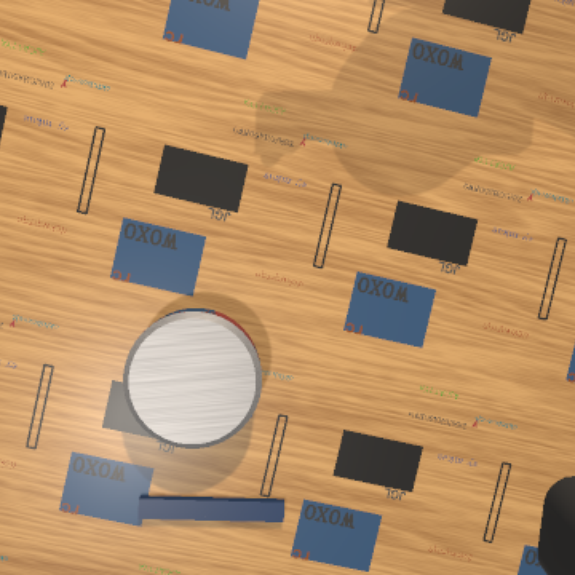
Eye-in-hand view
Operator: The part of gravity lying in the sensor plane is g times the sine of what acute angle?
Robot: ~6 deg
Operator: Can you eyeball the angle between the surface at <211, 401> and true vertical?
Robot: ~90 deg
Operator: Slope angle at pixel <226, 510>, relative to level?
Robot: ~1 deg
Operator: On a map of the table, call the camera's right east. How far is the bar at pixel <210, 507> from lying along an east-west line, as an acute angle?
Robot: ~3 deg
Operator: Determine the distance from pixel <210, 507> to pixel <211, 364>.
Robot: ~0.105 m
